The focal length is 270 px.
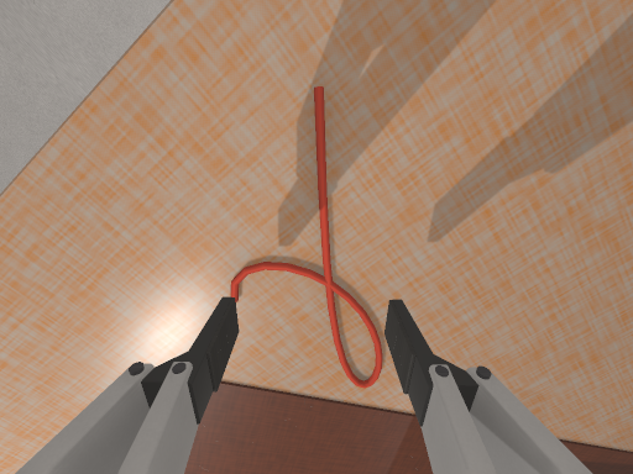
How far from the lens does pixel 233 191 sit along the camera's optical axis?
6.19 inches

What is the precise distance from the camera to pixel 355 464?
9.88 inches

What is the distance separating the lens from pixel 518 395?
0.753 ft

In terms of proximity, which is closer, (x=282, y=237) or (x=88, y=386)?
(x=282, y=237)

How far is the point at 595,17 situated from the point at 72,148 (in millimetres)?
276

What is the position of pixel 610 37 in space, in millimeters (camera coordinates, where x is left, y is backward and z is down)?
(-149, -137, -101)

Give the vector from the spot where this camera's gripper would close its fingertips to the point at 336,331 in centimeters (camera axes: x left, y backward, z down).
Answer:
(-1.7, -4.7, 2.5)

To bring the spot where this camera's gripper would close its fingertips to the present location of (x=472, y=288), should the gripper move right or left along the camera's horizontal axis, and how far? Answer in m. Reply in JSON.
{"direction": "right", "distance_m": 0.111}

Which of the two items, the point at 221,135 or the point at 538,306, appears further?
the point at 538,306

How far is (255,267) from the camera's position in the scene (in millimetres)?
170

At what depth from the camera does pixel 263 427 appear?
0.747 feet

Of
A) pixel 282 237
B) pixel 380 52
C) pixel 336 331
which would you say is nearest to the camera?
pixel 380 52

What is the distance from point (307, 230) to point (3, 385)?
259 millimetres

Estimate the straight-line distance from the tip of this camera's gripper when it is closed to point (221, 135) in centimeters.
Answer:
10.9

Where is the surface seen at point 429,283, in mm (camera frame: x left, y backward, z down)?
(-78, -185, 32)

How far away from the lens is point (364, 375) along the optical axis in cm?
21.4

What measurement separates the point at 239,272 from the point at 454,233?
141 mm

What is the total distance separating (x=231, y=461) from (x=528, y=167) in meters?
0.325

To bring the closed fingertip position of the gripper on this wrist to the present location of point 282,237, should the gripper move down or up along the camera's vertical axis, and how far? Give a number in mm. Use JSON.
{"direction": "up", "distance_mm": 42}

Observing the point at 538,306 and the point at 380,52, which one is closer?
the point at 380,52

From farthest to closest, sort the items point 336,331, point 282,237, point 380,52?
point 336,331 → point 282,237 → point 380,52

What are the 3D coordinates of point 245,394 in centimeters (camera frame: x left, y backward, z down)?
(5.6, -21.3, 12.4)

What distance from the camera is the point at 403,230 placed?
170 millimetres

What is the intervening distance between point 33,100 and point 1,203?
119.9 centimetres

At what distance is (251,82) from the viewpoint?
0.451 feet

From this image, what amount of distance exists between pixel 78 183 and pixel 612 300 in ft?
1.184

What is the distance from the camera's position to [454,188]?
16.2 centimetres
